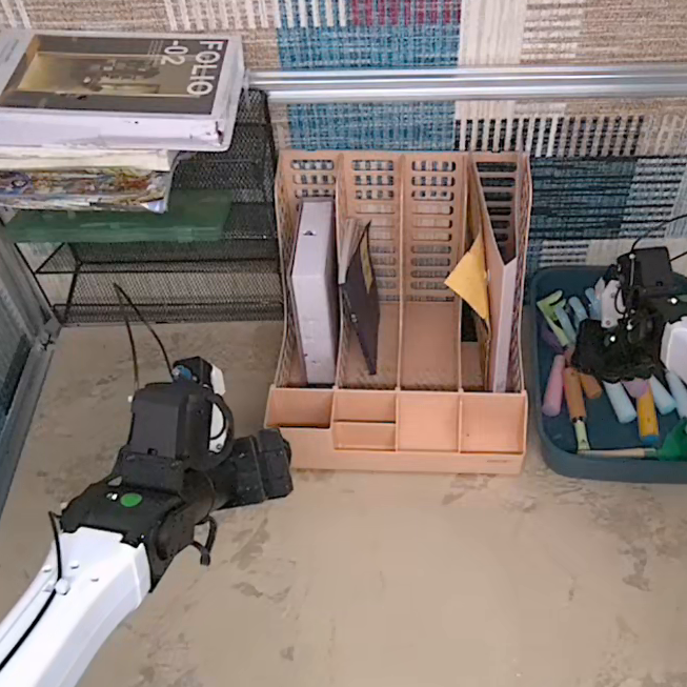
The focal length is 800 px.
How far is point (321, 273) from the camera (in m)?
0.983
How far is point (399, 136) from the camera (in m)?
1.051
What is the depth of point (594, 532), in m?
1.001
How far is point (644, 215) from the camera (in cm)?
116.2
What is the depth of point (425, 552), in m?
0.972
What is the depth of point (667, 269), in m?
0.953
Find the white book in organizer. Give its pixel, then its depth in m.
(316, 274), 0.984 m
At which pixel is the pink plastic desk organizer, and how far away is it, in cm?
(405, 286), 122.1 cm
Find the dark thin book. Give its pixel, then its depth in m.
(362, 287), 1.141 m
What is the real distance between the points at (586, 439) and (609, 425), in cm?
4.7
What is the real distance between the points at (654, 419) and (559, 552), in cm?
24.1
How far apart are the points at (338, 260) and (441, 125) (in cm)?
22.1
